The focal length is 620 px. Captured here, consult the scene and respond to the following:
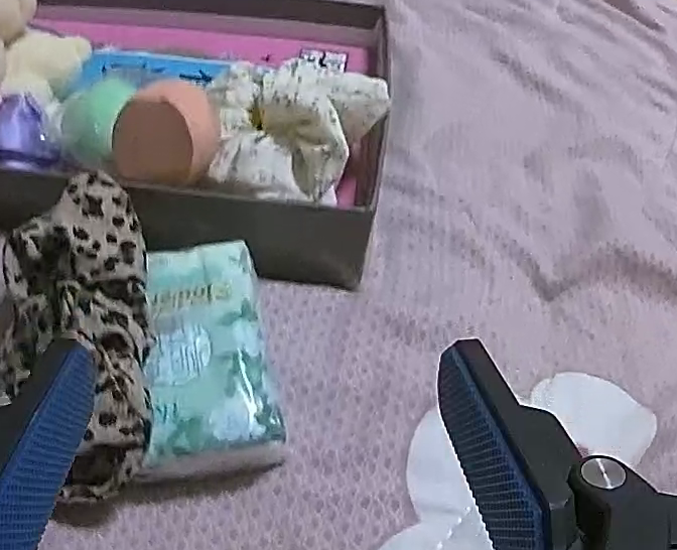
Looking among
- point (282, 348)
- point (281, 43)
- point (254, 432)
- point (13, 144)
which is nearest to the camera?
point (254, 432)

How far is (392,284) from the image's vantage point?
24.8cm

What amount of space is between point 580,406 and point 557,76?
262mm

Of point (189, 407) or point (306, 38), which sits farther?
point (306, 38)

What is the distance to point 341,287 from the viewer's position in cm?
24.7

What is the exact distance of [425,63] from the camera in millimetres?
383

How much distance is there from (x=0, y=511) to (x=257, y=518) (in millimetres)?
116

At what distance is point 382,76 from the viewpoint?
0.34 metres

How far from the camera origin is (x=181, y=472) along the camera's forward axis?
6.87 inches

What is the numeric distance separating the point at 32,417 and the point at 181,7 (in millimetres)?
377

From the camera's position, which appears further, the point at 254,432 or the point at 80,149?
the point at 80,149

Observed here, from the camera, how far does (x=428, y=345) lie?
0.22 metres

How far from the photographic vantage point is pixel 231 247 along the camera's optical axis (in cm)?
21.4

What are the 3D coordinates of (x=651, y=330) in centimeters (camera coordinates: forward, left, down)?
(25.1, -13.9, 2.9)

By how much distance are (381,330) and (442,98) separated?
0.18 m

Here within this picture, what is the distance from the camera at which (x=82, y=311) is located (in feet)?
0.57

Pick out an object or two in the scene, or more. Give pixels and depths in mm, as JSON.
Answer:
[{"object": "tissue pack", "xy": [207, 353], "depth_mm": 187}]

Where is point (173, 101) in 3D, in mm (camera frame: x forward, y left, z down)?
(213, 59, -62)
